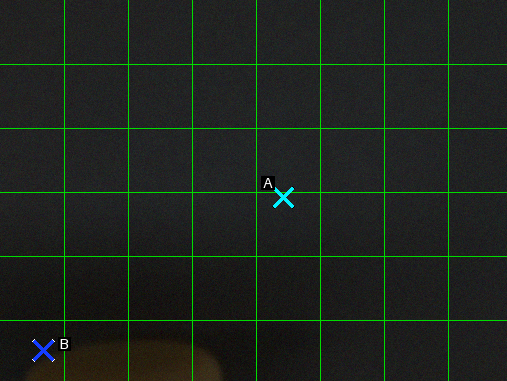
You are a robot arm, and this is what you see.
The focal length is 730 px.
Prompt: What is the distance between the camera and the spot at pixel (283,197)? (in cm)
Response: 16.6 centimeters.

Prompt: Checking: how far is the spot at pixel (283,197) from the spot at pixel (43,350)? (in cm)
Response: 6.4 centimeters.

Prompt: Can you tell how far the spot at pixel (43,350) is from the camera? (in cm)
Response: 15.9 centimeters.

